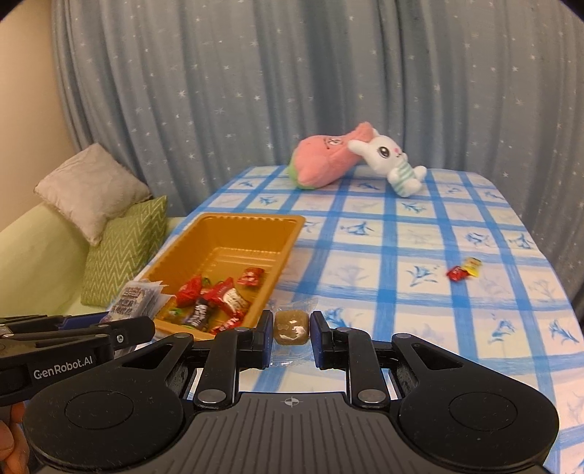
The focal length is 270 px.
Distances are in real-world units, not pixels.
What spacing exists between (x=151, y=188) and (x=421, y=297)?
124.9 cm

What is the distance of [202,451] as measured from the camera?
39 millimetres

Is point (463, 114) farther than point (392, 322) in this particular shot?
Yes

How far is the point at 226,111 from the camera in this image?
873 mm

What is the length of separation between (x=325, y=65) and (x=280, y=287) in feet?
2.480

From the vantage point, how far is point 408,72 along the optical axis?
631mm

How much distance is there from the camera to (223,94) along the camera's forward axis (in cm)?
83.6

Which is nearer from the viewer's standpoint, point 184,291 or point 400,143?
point 184,291

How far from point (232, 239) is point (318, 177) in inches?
9.92

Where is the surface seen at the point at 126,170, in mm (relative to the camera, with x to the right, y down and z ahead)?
(-820, -408, 1136)

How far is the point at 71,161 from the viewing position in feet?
2.954

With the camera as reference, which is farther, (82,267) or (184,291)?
(82,267)

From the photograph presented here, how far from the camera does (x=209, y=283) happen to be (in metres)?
0.432

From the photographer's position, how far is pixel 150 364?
75 mm

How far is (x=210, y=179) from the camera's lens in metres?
1.070

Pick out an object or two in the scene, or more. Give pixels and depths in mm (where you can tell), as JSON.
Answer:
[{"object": "red candy", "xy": [457, 273], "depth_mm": 370}, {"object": "yellow candy", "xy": [471, 263], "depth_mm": 385}, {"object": "clear wrapper", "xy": [291, 326]}]

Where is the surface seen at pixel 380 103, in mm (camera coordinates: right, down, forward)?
(259, -436, 682)

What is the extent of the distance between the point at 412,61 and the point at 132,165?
1.286 m
